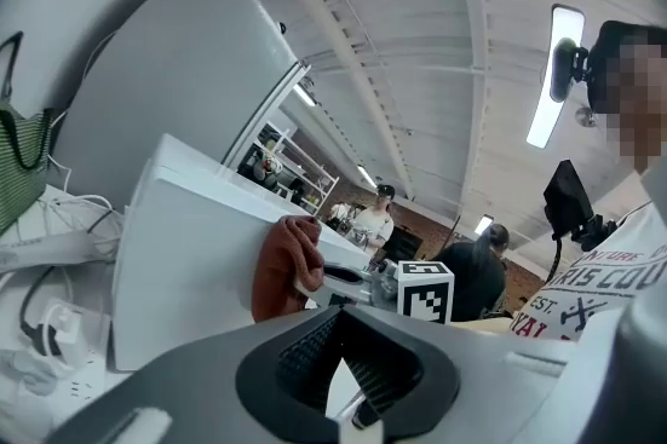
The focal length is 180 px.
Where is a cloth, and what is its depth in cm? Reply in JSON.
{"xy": [282, 271], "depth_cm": 19.8}
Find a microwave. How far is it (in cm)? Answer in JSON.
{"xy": [185, 266], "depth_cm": 13.4}
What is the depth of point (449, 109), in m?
1.827
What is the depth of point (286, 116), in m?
3.872
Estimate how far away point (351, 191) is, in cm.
421.2
